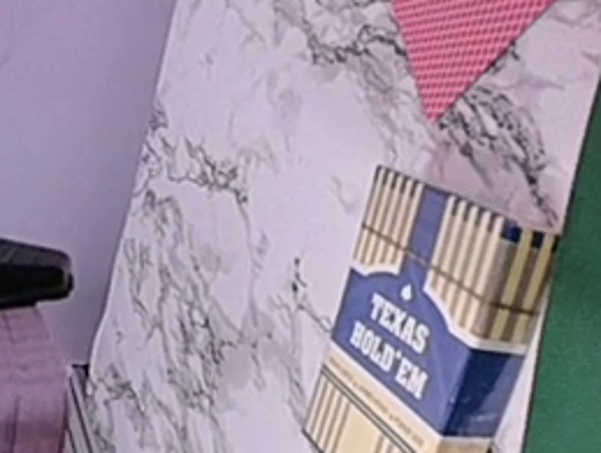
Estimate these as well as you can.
Input: How far is the surface at (47,296) located from the surface at (300,103)? A rough figure will do.
Output: ~23 centimeters.
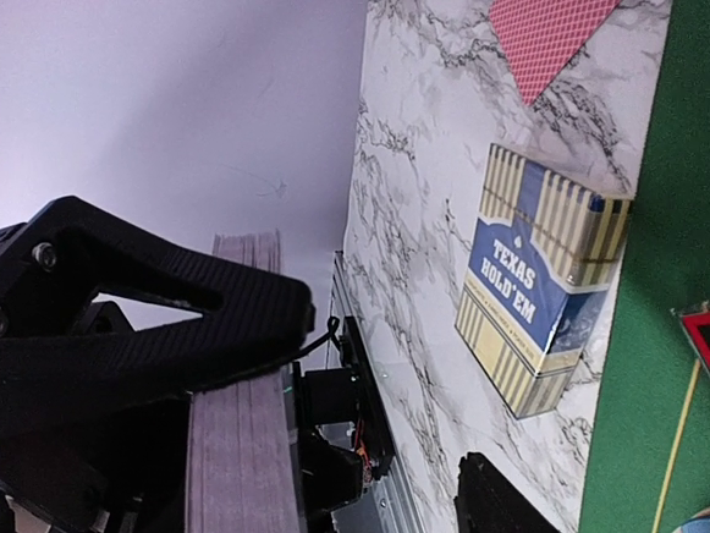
Input: How far is the surface at (218,202) located from the surface at (86,76)? A rough figure will do.
Output: ~24 centimeters.
